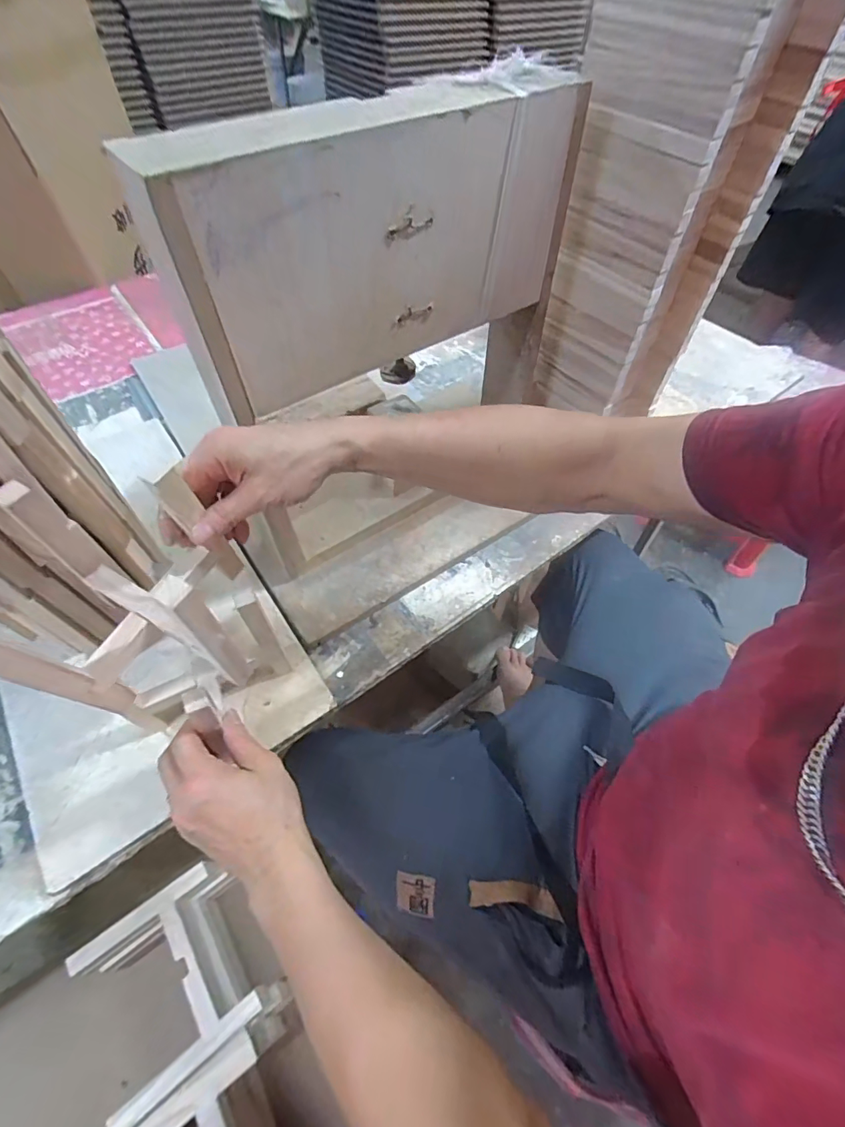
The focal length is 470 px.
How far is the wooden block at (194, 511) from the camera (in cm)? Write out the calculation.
Edge pixels: (165, 472), (233, 579)
Actual span ≈ 10.2 cm
Apparent span = sqrt((233 - 165)^2 + (579 - 472)^2) = 127 px
Distance from the camera = focal length * actual span / apparent span = 470 * 10.2 / 127 = 37.7 cm
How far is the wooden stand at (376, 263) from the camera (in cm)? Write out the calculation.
Edge pixels: (107, 152), (579, 152)
Actual span ≈ 41.7 cm
Apparent span = 579 - 107 = 472 px
Distance from the camera = focal length * actual span / apparent span = 470 * 41.7 / 472 = 41.5 cm
